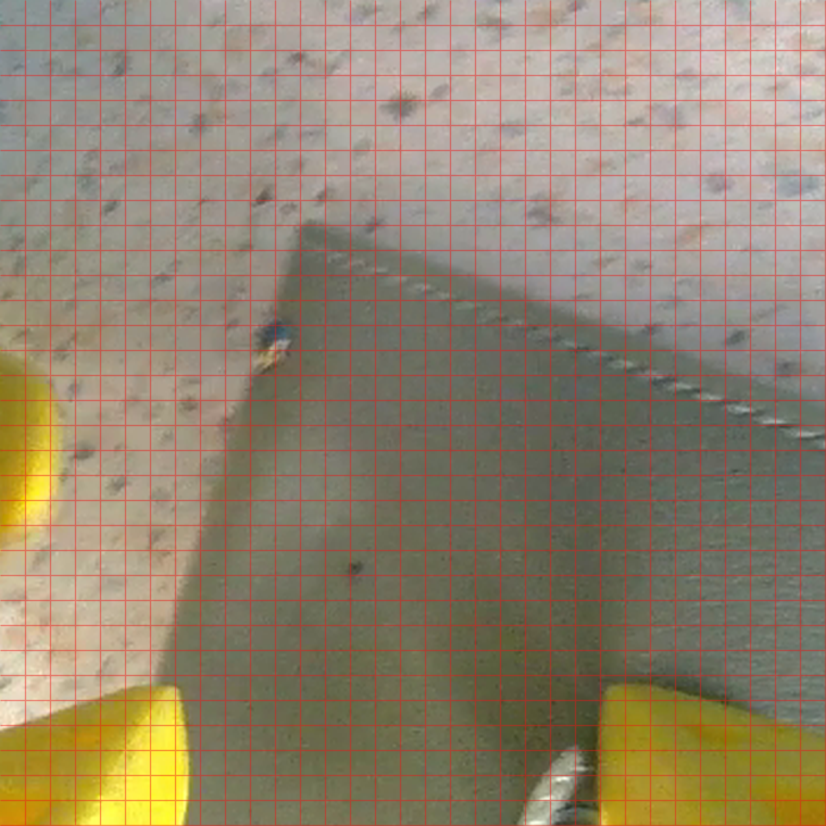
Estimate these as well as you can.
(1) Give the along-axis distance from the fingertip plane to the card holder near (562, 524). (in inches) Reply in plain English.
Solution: Still 0.6 inches.
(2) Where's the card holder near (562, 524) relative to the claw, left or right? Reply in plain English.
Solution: It's right for the card holder near (562, 524).
